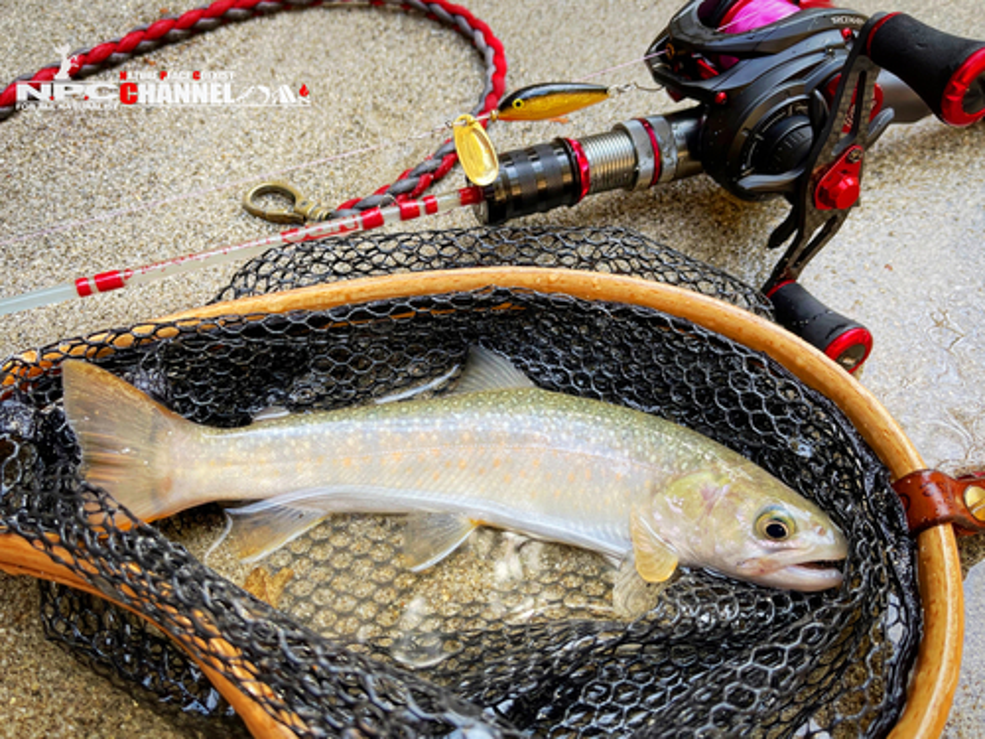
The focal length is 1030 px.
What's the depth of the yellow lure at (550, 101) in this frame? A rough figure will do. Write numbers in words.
Thirty-six centimetres.
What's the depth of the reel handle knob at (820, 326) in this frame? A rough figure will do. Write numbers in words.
Thirty-five centimetres.
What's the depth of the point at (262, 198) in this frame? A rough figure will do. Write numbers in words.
Forty-three centimetres.
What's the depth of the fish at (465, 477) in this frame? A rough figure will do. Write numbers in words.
Thirty-two centimetres.
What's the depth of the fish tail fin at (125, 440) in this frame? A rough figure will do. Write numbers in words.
Twenty-nine centimetres.
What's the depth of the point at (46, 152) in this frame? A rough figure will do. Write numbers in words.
Forty-four centimetres.
